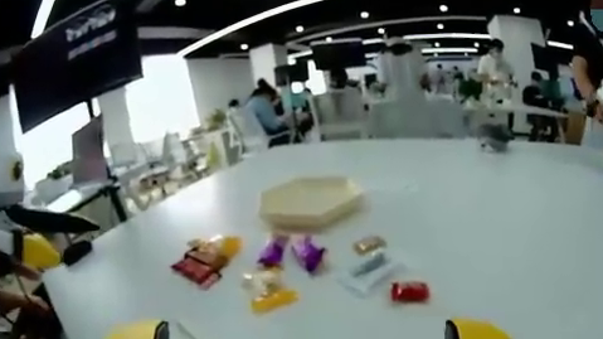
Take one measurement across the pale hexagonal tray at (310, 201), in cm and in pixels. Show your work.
True span ≈ 19.9 cm
Opposite edges: (261, 204), (360, 204)
Span in pixels = 360 - 261 = 99 px
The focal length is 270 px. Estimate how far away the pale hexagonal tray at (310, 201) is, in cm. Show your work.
Depth = focal length · true span / span in pixels = 270 · 19.9 / 99 = 54.3 cm
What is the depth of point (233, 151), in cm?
397.3
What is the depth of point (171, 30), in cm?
363.7
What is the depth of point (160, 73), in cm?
441.0
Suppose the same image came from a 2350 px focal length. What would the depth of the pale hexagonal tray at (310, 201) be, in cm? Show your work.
Depth = focal length · true span / span in pixels = 2350 · 19.9 / 99 = 472.4 cm
